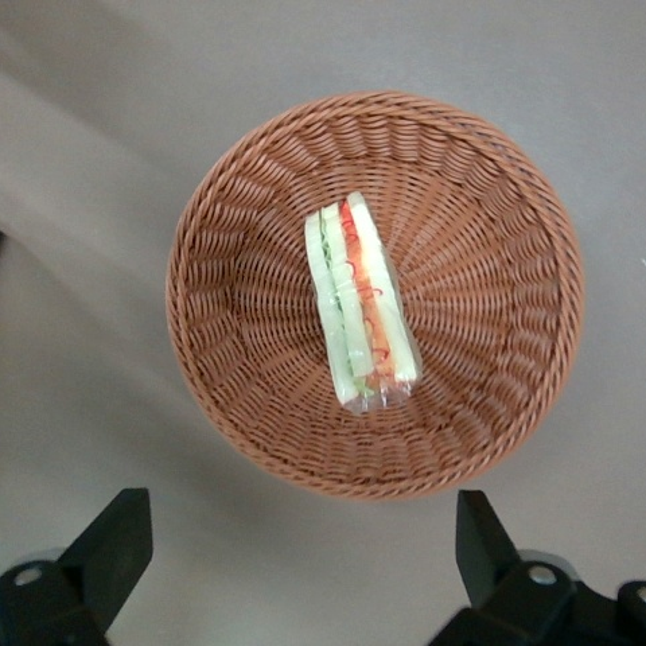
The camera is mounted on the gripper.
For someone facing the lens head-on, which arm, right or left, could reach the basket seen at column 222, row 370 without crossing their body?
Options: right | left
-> right
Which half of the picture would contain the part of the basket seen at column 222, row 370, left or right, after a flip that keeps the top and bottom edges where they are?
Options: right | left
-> right
